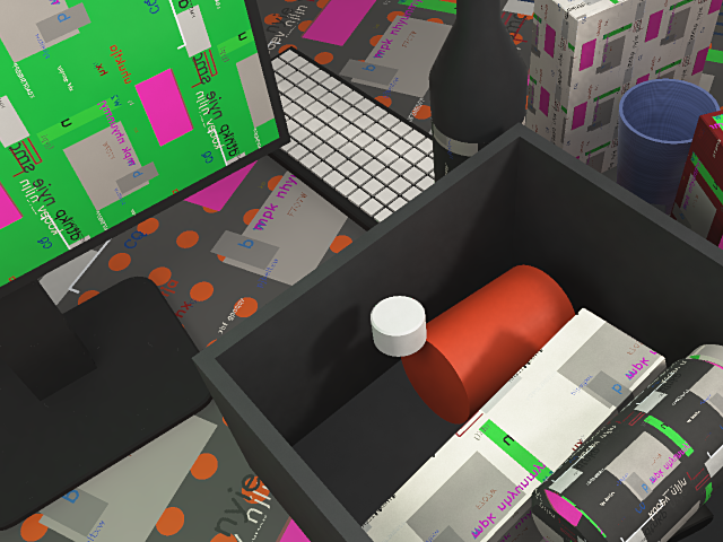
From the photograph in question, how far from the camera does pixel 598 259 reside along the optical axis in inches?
24.16

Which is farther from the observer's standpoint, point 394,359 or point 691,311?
point 394,359

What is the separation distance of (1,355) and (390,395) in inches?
12.40

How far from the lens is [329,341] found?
1.943 feet

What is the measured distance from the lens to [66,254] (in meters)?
0.596

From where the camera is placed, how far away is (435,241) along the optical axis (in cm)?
60.9

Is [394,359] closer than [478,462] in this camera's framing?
No

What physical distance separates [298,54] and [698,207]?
0.522 meters

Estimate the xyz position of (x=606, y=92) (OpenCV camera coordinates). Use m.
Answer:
(0.215, -0.157, 0.708)

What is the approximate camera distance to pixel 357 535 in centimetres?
43.2

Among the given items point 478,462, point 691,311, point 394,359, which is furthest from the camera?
point 394,359

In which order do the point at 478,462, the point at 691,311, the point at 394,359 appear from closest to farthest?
the point at 478,462 < the point at 691,311 < the point at 394,359

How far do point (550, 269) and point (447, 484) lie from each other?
250 millimetres

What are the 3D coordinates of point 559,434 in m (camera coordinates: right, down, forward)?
(0.119, 0.098, 0.485)

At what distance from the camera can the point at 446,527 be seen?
47.6 cm

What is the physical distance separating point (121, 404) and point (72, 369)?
0.178 feet

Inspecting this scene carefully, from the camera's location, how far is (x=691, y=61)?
0.734 metres

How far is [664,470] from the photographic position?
42.7cm

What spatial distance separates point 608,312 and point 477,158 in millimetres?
170

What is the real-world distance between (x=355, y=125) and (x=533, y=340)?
1.205ft

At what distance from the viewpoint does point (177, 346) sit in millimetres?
714

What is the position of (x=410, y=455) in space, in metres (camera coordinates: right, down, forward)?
(0.039, 0.146, 0.635)
